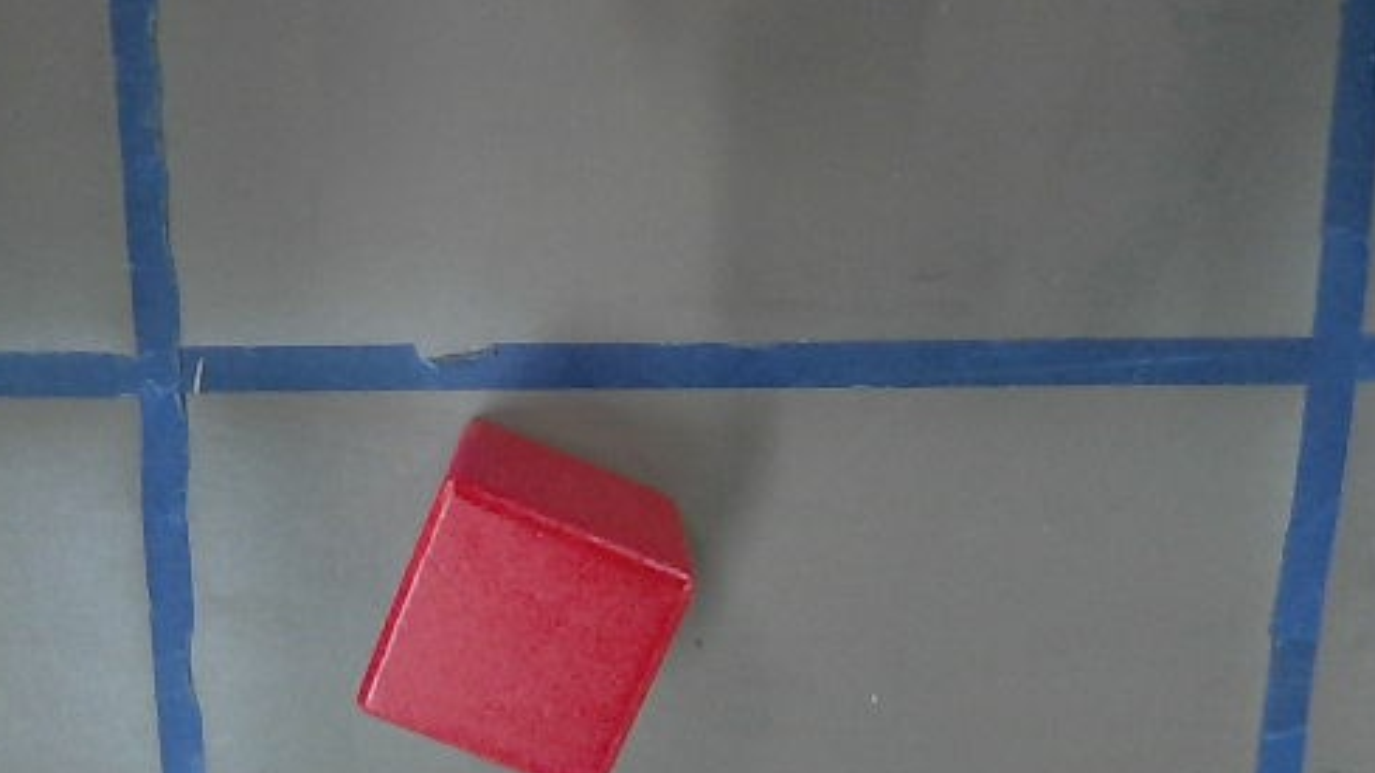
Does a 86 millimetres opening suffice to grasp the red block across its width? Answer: Yes.
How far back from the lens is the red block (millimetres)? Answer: 235 millimetres.
